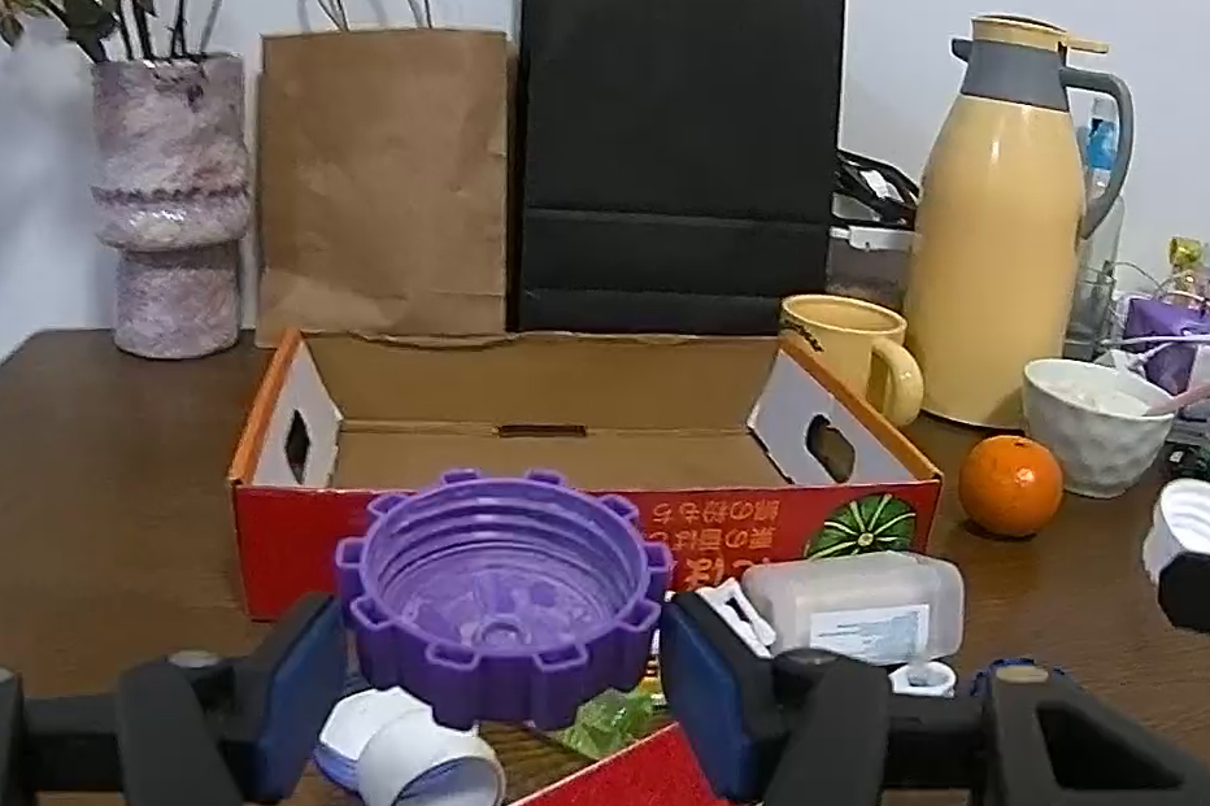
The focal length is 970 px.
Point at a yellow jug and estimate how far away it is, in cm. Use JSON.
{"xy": [1008, 242], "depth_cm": 64.6}
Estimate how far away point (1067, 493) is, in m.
0.58
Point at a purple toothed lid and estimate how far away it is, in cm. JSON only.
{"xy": [509, 609], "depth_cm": 15.3}
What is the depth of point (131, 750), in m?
0.08
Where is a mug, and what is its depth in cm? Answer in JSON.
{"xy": [860, 348], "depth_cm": 65.8}
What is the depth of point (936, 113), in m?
0.85
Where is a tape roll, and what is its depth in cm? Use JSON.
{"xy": [426, 775], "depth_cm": 29.4}
